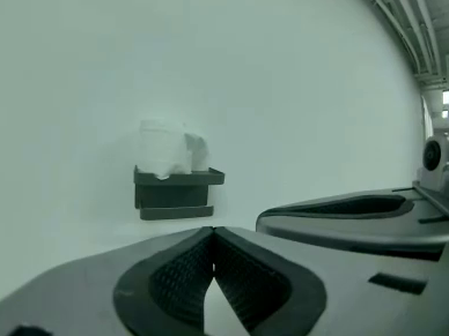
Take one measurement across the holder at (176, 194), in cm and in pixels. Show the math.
Actual span ~ 17.3 cm
Opposite edges: (134, 193), (208, 194)
Span in pixels = sqrt((208 - 134)**2 + (194 - 193)**2) = 74 px
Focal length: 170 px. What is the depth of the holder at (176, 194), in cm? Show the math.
Distance from the camera = focal length * actual span / span in pixels = 170 * 17.3 / 74 = 39.7 cm
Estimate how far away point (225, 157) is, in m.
0.445
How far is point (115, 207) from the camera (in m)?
0.345
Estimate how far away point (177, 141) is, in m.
0.292
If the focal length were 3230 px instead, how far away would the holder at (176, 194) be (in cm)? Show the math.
Distance from the camera = focal length * actual span / span in pixels = 3230 * 17.3 / 74 = 755.1 cm
